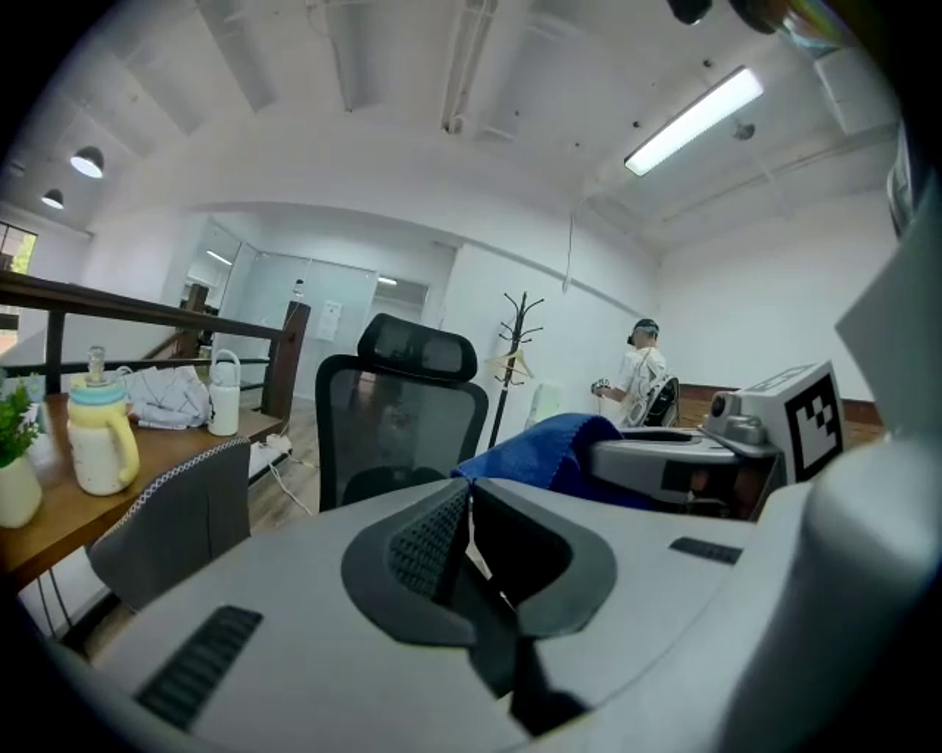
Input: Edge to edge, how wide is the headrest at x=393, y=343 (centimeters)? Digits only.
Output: 16.0
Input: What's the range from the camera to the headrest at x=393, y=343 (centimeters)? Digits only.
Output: 61.2
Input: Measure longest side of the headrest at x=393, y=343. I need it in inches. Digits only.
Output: 13.3
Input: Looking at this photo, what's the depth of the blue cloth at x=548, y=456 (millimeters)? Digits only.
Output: 130
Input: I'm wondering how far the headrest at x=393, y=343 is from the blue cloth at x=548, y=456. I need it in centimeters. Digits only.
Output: 56.5
